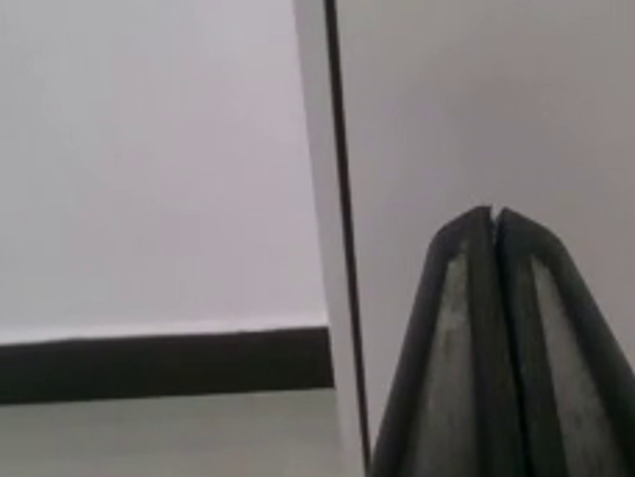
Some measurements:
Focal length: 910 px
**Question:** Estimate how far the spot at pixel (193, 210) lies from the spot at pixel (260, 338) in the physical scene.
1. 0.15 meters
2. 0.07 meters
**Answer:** 1

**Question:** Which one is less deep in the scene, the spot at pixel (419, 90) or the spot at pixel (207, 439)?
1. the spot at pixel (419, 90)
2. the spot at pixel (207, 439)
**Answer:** 1

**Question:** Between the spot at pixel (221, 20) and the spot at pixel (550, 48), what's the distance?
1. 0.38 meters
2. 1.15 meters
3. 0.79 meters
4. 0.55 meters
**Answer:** 1

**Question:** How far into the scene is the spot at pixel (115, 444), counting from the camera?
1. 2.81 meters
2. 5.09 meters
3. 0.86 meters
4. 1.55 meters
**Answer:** 3

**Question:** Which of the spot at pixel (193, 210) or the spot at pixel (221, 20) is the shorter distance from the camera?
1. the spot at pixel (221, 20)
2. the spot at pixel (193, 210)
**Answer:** 1

